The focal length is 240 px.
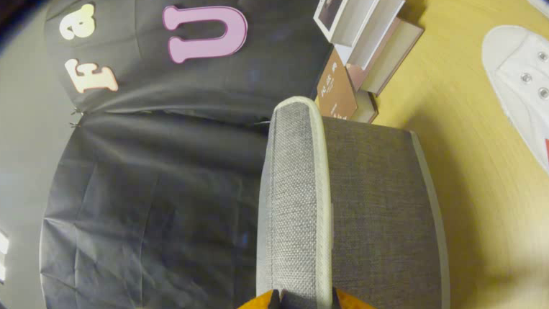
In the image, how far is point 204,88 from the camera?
98.0cm

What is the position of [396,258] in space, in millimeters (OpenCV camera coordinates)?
(104, 99, 164)

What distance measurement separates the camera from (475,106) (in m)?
0.175

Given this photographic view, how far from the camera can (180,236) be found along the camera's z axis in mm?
812

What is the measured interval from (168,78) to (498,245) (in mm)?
1151

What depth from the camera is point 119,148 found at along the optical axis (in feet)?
3.377

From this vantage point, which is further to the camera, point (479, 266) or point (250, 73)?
point (250, 73)

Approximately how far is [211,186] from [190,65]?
0.583m

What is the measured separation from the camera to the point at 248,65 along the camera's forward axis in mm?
864

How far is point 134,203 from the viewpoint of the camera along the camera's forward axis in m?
0.876

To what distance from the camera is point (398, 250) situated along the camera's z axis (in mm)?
169

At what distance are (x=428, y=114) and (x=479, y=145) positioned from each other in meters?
0.096

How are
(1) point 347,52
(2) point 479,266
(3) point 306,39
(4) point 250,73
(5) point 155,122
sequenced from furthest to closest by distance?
(5) point 155,122
(4) point 250,73
(3) point 306,39
(1) point 347,52
(2) point 479,266

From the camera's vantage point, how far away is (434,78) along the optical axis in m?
0.240

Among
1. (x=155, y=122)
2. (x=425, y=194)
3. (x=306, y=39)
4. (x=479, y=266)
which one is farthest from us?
(x=155, y=122)

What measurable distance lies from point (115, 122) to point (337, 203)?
51.84 inches

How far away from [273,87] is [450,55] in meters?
0.787

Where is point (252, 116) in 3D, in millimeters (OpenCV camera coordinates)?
(-99, -199, 1051)

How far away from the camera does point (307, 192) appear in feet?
0.489

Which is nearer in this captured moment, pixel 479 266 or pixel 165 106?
pixel 479 266

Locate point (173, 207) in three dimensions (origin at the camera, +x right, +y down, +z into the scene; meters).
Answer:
(-0.418, 0.226, 0.878)

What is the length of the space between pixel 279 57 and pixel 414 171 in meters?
0.750
